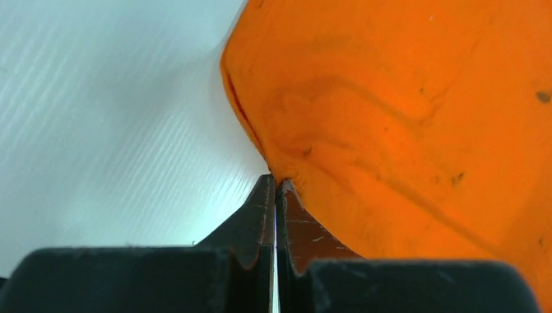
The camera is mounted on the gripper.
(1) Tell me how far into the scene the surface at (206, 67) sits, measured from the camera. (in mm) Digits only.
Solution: 218
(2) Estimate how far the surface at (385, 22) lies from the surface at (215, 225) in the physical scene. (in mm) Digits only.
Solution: 187
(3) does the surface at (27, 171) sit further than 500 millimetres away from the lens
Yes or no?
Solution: no
